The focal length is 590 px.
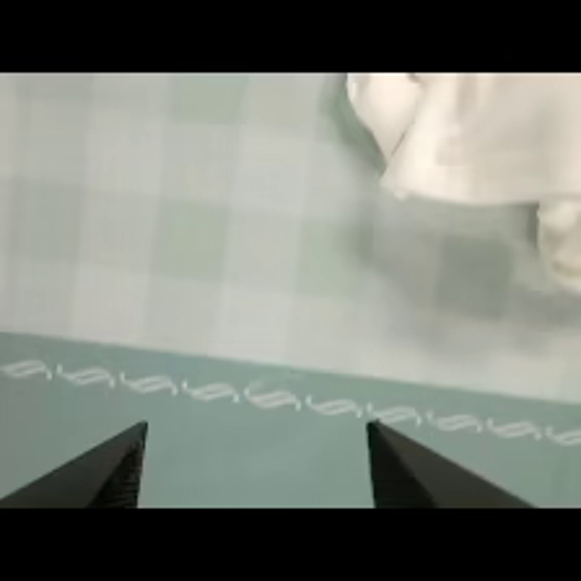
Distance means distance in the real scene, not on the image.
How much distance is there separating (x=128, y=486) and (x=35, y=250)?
8.22 inches

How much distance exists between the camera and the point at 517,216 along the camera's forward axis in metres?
0.350

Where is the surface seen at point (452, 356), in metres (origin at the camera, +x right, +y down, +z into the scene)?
(0.121, 0.020, 0.359)

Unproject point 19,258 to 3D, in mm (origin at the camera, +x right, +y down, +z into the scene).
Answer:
(-134, -37, 341)

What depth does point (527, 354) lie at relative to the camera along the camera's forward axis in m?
0.361

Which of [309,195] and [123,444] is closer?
[123,444]

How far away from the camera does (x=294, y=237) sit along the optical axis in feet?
1.134

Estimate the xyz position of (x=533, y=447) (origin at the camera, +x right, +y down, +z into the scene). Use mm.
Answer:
(173, 77, 368)

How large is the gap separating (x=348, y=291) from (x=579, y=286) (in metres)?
0.134

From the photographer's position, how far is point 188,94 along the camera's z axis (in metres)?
0.332

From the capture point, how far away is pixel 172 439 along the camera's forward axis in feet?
1.164

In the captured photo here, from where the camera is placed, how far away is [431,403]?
0.361 m

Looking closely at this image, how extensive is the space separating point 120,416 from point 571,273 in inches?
10.92

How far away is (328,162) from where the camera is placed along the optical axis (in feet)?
1.118

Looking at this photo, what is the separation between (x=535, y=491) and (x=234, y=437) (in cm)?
19.0

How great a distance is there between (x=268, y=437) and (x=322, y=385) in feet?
0.148

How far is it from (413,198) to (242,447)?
0.178m

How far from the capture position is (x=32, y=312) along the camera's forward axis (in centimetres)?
34.5

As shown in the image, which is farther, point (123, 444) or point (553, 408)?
point (553, 408)

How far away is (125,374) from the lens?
0.350m
